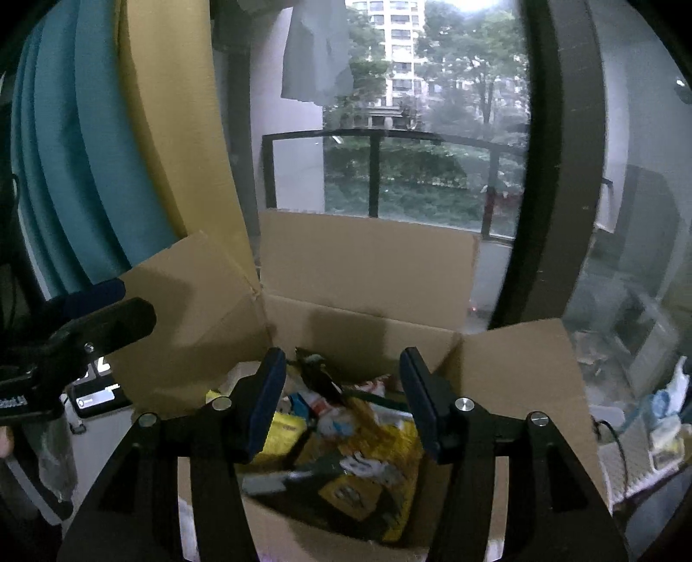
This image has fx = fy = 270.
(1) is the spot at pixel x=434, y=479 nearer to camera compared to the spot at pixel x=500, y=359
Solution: Yes
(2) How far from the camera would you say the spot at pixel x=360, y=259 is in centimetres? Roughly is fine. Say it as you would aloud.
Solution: Twenty-nine centimetres
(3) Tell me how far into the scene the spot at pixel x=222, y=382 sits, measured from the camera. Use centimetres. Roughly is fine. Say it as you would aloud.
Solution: Twenty-nine centimetres
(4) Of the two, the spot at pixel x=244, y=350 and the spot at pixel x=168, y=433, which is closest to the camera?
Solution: The spot at pixel x=168, y=433
